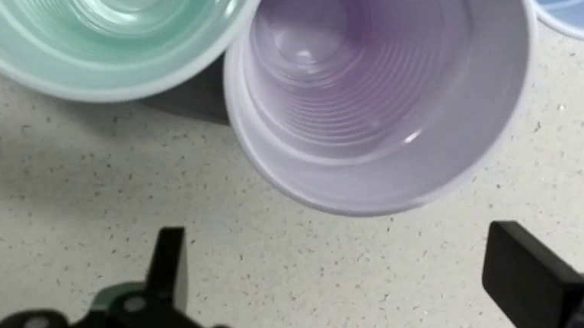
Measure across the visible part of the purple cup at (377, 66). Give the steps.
Real size ~ 9.0 cm
Opposite edges: (224, 66), (529, 66)
Apparent size = 529 - 224 = 305 px
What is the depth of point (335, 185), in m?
0.193
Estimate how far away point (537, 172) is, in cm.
32.5
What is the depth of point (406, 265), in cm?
33.8
